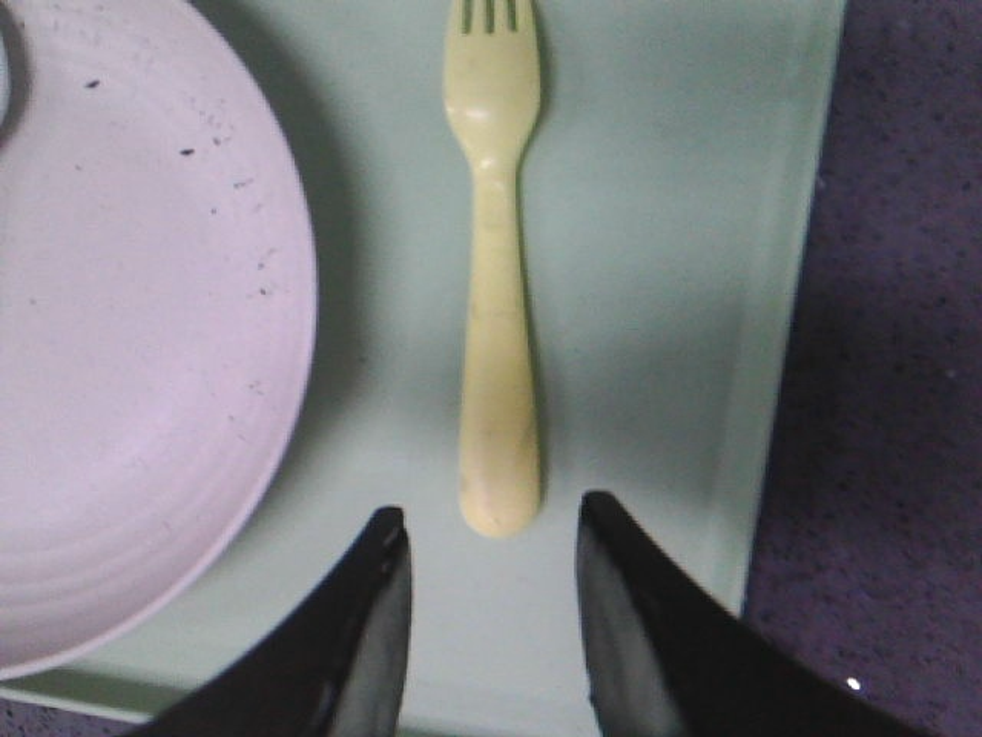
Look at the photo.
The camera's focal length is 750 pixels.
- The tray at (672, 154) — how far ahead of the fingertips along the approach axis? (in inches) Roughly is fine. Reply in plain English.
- Estimated 5 inches.
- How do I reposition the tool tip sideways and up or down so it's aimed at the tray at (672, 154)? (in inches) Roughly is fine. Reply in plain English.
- About 2 inches right and 2 inches up.
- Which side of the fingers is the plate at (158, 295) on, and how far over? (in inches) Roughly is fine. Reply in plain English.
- About 4 inches left.
